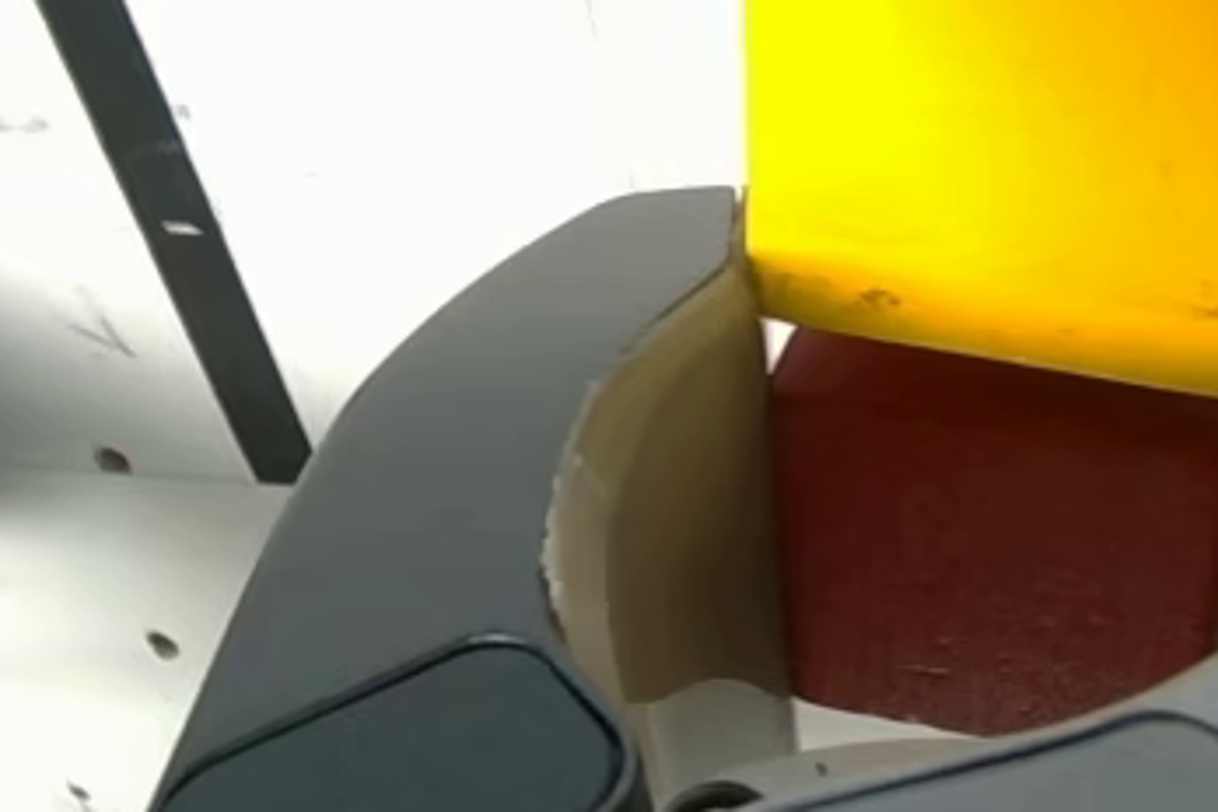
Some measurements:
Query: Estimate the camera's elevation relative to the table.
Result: 20.3 cm
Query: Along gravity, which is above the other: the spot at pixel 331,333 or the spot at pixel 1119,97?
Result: the spot at pixel 1119,97
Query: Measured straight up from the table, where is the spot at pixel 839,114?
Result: 11.2 cm
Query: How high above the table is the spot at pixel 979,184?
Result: 11.3 cm
